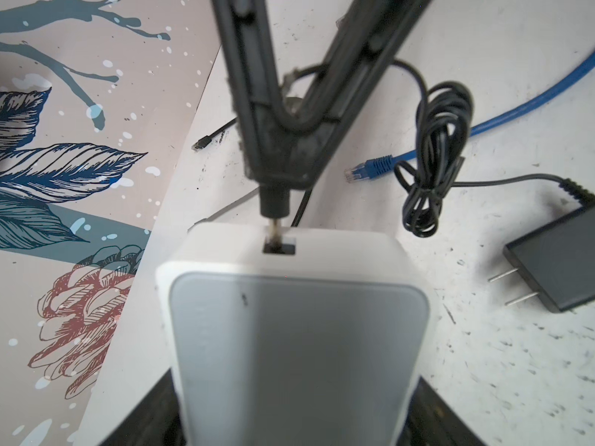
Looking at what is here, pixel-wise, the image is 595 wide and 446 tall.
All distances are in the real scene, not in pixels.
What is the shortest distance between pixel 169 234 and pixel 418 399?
0.439 m

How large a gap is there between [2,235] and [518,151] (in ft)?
2.083

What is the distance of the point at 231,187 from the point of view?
1.167 feet

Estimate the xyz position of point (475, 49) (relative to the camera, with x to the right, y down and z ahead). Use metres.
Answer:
(0.142, -0.130, 0.203)

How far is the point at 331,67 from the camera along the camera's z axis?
51mm

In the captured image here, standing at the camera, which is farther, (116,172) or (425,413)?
(116,172)

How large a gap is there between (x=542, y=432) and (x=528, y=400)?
0.012 meters

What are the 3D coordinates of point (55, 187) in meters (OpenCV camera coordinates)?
(-0.411, -0.057, 0.409)

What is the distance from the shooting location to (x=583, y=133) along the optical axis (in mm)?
150

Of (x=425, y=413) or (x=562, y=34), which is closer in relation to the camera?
(x=425, y=413)

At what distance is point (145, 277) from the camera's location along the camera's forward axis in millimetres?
435

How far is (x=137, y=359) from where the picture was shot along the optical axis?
372mm

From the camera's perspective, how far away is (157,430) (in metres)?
0.066

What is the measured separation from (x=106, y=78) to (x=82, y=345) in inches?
18.23

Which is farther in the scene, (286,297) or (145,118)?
(145,118)

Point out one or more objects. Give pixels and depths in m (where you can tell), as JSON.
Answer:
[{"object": "black barrel plug", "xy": [275, 201], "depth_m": 0.062}, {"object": "black power adapter", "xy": [582, 251], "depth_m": 0.124}, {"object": "blue network cable", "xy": [373, 165]}, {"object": "white switch", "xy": [292, 328]}]

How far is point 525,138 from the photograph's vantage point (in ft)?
0.546

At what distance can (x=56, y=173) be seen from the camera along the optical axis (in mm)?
408
